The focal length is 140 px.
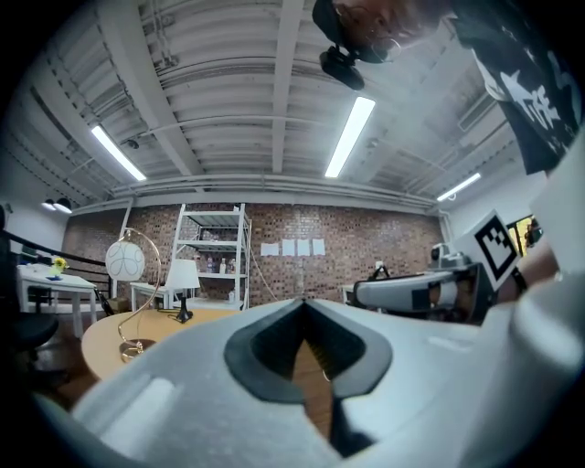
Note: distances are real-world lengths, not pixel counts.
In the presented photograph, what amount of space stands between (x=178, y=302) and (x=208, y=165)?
209.5cm

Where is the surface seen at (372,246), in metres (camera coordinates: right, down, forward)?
(1.429, 0.239, 2.417)

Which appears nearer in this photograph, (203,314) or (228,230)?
(203,314)

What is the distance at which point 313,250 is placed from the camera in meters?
2.208

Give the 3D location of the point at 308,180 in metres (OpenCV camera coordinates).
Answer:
(0.173, -0.812, 2.010)

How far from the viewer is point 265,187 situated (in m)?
2.108

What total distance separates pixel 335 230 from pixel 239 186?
1.784m

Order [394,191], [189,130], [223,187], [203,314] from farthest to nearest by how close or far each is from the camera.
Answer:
[394,191] > [223,187] > [189,130] > [203,314]

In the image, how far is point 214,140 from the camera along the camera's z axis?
151.5 centimetres

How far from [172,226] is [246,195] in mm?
1412

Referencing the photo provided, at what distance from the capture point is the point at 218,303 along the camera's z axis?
1455mm

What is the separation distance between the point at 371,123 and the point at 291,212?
1791 millimetres

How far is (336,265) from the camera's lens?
220.3 cm

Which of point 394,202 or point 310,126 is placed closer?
point 310,126

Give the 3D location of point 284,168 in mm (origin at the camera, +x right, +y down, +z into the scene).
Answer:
(-210, -1109, 2203)

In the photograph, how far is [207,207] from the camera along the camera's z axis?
2100mm

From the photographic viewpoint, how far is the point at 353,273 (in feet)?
7.252

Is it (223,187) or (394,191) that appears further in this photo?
(394,191)

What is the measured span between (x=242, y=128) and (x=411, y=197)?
3522 millimetres

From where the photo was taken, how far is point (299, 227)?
2281 millimetres

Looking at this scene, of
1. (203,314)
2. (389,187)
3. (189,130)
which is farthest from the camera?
(389,187)

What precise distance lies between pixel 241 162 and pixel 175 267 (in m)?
1.966

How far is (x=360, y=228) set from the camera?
2.476 meters
